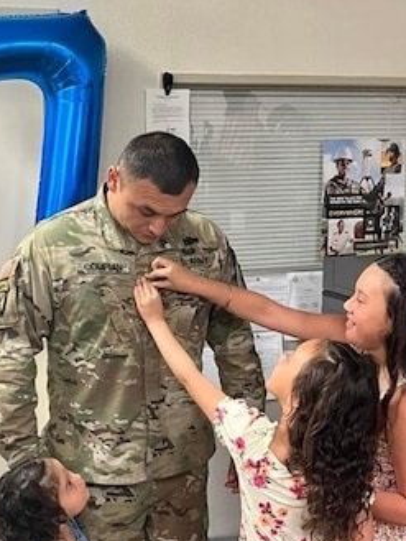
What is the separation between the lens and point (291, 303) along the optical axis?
11.0 ft

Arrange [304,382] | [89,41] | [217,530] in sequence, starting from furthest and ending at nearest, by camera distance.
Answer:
[217,530] → [89,41] → [304,382]

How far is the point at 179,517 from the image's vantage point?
2078 mm

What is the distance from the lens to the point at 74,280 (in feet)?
6.41

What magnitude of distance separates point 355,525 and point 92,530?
633mm

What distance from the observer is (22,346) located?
194 centimetres

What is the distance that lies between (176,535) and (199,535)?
0.08 metres

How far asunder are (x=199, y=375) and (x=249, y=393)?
401mm

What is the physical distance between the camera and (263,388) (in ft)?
7.25

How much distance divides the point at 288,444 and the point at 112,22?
181cm

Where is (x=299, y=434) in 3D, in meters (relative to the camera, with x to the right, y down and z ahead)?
(0.16, 0.28, 1.56)

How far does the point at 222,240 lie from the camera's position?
7.06 ft

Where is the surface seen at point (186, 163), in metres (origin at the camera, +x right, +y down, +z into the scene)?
(-0.03, -0.21, 1.86)

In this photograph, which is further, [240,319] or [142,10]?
[142,10]

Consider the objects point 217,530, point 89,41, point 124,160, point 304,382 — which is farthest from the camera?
point 217,530

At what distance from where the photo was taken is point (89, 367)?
1.98m

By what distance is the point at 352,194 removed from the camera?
11.1ft

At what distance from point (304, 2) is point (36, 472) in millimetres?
2011

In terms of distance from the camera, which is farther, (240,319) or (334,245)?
(334,245)

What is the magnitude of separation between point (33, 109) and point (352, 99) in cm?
114

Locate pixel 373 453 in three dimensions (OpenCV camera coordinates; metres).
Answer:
(0.30, 0.32, 1.63)

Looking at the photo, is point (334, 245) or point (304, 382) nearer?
point (304, 382)

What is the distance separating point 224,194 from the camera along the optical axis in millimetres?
3233
